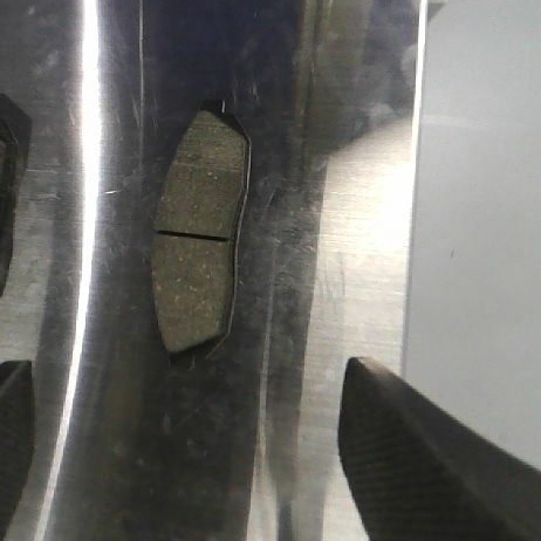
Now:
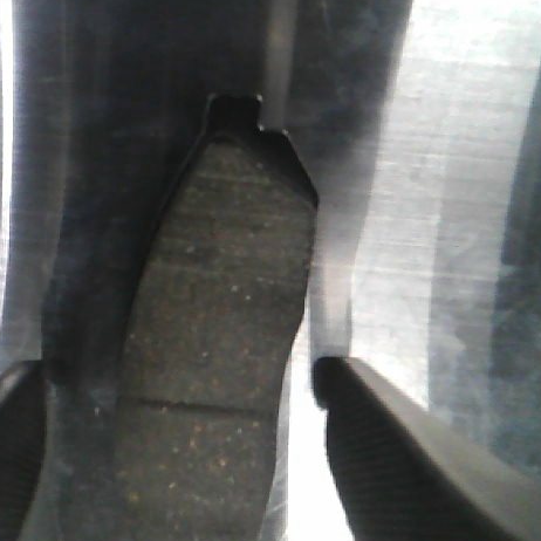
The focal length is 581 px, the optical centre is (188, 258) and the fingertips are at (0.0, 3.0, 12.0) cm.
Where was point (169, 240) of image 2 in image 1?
[180, 151]
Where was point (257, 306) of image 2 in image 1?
[219, 182]
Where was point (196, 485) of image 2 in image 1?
[190, 279]
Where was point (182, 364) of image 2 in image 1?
[185, 212]
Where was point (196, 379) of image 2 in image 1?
[191, 219]
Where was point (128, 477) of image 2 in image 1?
[156, 275]
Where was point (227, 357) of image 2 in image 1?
[206, 208]
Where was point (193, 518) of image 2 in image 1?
[189, 299]
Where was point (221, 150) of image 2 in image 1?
[204, 112]
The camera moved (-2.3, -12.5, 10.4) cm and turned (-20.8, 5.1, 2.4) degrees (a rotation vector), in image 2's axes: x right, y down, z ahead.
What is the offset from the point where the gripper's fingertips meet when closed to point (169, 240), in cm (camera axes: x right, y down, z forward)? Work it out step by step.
In image 1: (180, 151)
Lens distortion: small
Without the rotation = (180, 151) rotated by (20.8, -5.1, -2.4) degrees = (112, -94)
Shift in y = -94 - 240 = -334 px
Pixels from centre = -94 - 258 = -352 px
Depth = (focal length · move down - pixels from centre · move ahead) / shift = (581 · (-12.5) - (-352) · 10.4) / (-334) = (-7262.5 - (-3660.8)) / (-334) = -3601.7 / (-334) = 10.8 cm
Right of the camera = (x - centre x) · depth / focal length = (169 - 188) · 10.8 / 581 = -0.4 cm
Down from the camera = (y - centre y) · depth / focal length = (240 - 258) · 10.8 / 581 = -0.3 cm
From the fingertips = (right, down, depth) - fingertips = (-0.4, -0.3, 10.8) - (0.0, 3.0, 12.0) = (-0.4, -3.3, -1.2) cm
Would closing now pinch that exact spot? no
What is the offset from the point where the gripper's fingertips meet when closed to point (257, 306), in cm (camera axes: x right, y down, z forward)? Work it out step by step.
In image 1: (219, 182)
Lens distortion: small
Without the rotation = (219, 182) rotated by (20.8, -5.1, -2.4) degrees = (159, -54)
Shift in y = -54 - 306 = -360 px
Pixels from centre = -54 - 258 = -312 px
Depth = (focal length · move down - pixels from centre · move ahead) / shift = (581 · (-12.5) - (-312) · 10.4) / (-360) = (-7262.5 - (-3244.8)) / (-360) = -4017.7 / (-360) = 11.2 cm
Right of the camera = (x - centre x) · depth / focal length = (257 - 188) · 11.2 / 581 = 1.3 cm
Down from the camera = (y - centre y) · depth / focal length = (306 - 258) · 11.2 / 581 = 0.9 cm
From the fingertips = (right, down, depth) - fingertips = (1.3, 0.9, 11.2) - (0.0, 3.0, 12.0) = (1.3, -2.1, -0.8) cm
Would closing now pinch that exact spot? no
